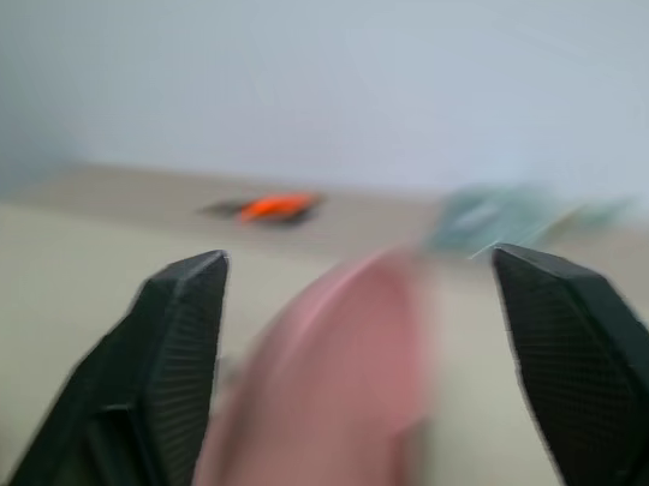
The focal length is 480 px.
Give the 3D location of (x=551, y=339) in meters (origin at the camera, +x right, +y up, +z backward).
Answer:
(0.037, -0.016, -0.078)

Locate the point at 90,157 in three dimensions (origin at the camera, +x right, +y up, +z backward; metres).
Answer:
(-0.433, 0.158, -0.862)

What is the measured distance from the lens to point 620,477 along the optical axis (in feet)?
0.210

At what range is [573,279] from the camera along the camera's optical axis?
0.075 m

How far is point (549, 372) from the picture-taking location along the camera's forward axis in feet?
0.257

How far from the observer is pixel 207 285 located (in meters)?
0.087

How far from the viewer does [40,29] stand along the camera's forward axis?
0.801 meters

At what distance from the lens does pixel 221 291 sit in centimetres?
9.8

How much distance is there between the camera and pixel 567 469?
74 mm

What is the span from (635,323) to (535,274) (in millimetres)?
18

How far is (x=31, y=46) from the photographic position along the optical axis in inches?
32.12

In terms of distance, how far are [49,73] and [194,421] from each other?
3.099 ft

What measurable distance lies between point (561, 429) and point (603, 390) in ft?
0.044

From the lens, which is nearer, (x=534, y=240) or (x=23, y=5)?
(x=534, y=240)

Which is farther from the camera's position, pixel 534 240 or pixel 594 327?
pixel 534 240

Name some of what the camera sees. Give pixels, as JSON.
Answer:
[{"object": "pink plate", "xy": [331, 408]}]

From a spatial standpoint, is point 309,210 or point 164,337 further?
point 309,210
